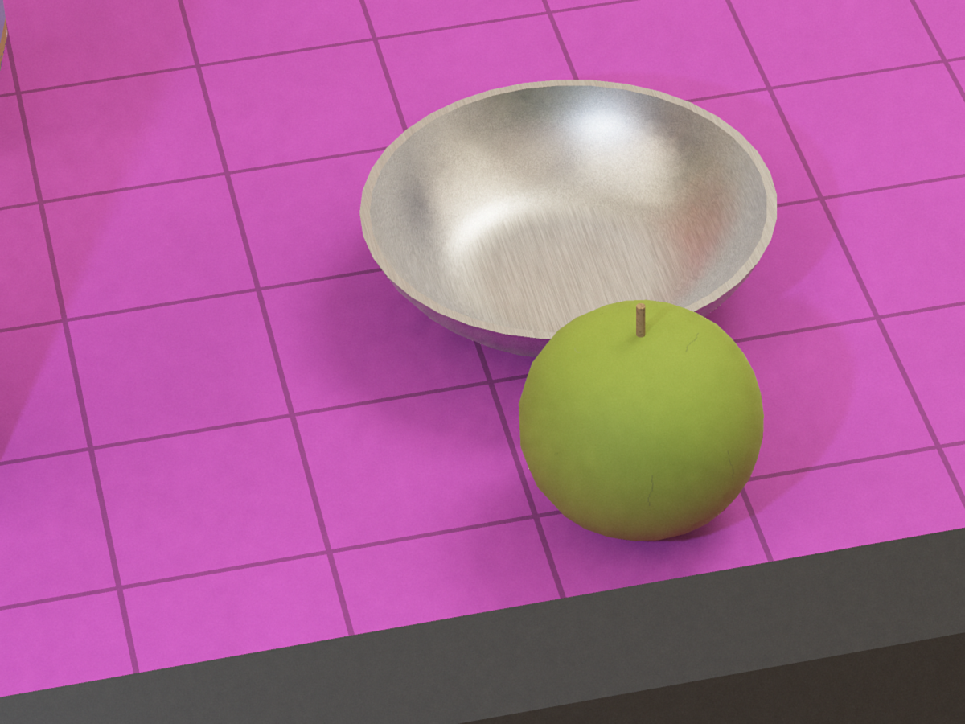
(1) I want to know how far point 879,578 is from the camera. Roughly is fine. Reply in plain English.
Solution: In camera coordinates, point 879,578 has a depth of 0.50 m.
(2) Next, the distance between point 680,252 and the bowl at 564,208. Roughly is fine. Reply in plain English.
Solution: Measured point to point, point 680,252 and the bowl at 564,208 are 0.04 m apart.
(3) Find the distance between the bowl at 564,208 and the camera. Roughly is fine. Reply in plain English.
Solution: From the lens, the bowl at 564,208 is about 1.12 m away.
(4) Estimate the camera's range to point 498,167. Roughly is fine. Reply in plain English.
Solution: In this image, the depth of point 498,167 is roughly 1.12 m.
